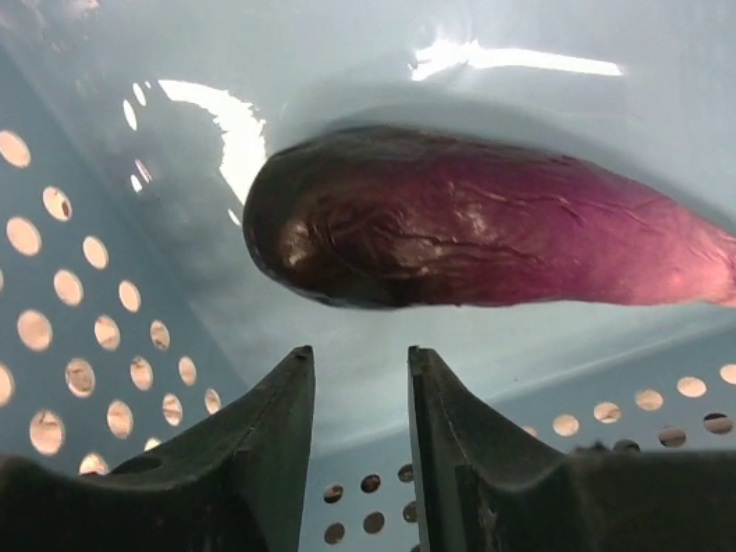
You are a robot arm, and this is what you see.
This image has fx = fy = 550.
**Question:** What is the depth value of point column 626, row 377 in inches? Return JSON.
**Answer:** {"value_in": 7.5}

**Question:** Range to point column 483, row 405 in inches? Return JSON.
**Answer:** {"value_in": 3.9}

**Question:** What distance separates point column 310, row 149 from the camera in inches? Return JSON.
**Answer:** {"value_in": 5.2}

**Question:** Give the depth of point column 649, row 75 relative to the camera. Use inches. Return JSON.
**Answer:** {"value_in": 5.7}

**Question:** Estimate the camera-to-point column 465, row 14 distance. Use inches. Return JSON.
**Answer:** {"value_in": 5.3}

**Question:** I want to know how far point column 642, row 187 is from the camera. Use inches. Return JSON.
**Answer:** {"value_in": 5.5}

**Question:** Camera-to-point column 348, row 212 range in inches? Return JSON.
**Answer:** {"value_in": 4.8}

